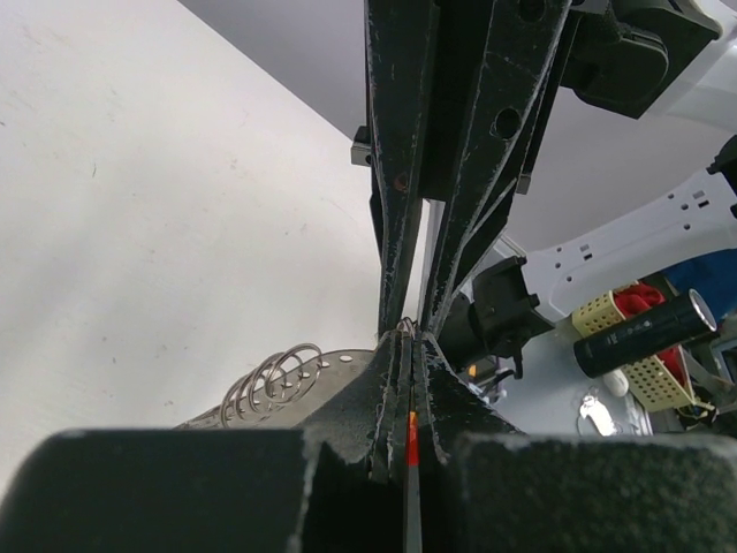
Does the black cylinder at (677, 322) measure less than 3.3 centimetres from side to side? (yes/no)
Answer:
no
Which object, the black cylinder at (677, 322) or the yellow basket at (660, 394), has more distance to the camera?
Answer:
yellow basket
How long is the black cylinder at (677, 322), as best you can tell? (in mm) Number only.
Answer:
212
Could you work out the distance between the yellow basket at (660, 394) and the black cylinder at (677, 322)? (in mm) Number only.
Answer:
257
